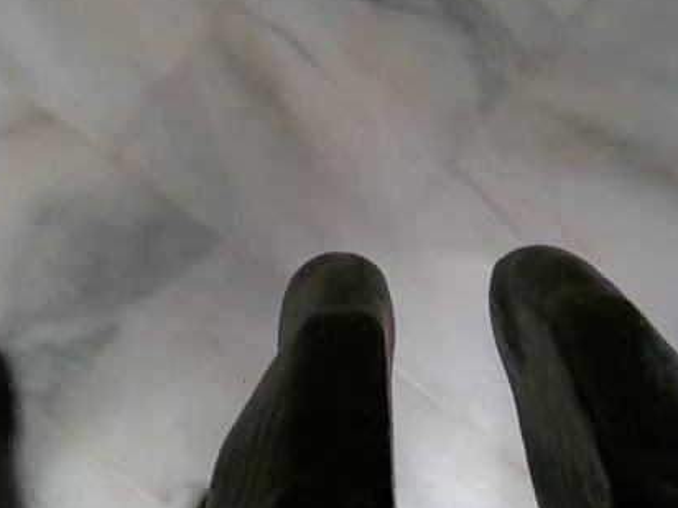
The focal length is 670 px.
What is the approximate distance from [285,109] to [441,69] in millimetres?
162

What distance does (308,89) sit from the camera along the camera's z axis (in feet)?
2.187

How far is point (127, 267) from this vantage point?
66.8cm

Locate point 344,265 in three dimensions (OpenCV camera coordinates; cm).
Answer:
(0.1, 0.2, 9.4)

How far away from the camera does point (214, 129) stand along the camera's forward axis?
0.669 meters

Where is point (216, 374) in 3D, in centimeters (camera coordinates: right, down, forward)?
(-12.1, 11.9, 66.3)

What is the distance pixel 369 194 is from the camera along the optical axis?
0.662 metres

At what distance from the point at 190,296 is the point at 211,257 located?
4.5cm

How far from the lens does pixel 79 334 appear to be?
668 millimetres

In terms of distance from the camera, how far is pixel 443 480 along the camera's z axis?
648mm

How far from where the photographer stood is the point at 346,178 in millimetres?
663

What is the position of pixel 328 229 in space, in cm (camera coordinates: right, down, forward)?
(-1.0, -2.4, 66.2)

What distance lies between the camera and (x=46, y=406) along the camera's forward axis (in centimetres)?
66.8

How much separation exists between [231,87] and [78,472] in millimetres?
414

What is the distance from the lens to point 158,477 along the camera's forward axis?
2.180 ft

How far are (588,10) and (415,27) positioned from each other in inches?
7.00

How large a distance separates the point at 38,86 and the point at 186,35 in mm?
160

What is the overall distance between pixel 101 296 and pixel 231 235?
14.4 cm
